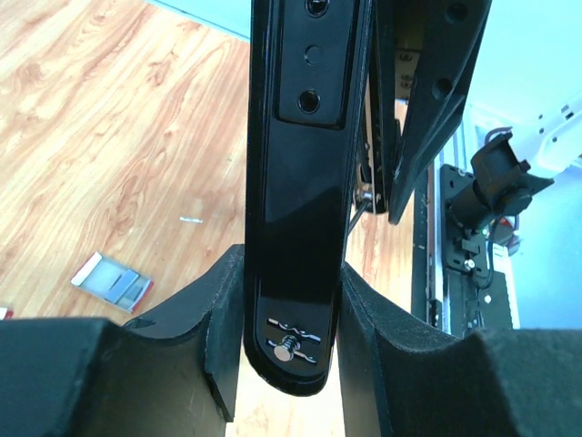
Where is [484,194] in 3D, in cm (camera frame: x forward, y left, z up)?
(46.4, -24.7, 3.6)

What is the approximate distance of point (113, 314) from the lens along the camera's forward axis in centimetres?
35.1

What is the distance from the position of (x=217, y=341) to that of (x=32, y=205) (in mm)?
404

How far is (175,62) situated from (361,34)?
538 mm

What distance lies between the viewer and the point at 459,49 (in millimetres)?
146

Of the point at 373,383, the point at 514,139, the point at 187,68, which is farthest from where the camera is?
the point at 187,68

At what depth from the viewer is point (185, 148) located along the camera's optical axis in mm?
476

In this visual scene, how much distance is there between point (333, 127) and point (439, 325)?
41.9 cm

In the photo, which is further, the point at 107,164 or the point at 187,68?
the point at 187,68

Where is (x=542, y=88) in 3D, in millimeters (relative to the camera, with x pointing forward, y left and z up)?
(678, -475, 257)

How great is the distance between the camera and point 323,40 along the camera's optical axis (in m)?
0.098

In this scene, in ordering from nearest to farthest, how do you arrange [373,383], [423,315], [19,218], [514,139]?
[373,383], [19,218], [514,139], [423,315]

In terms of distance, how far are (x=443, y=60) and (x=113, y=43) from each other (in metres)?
0.552

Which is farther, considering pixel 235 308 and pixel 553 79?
pixel 553 79

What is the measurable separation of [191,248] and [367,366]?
1.188 ft

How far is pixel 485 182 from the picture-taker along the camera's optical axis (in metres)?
0.458

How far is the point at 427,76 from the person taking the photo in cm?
15.6

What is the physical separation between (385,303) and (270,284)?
0.041m

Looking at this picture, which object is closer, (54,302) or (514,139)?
(54,302)

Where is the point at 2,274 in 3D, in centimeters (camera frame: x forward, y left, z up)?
(34.0, 28.5, -5.1)

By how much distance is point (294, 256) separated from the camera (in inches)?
4.62

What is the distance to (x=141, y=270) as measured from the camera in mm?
380

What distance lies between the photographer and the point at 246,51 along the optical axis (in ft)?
2.020
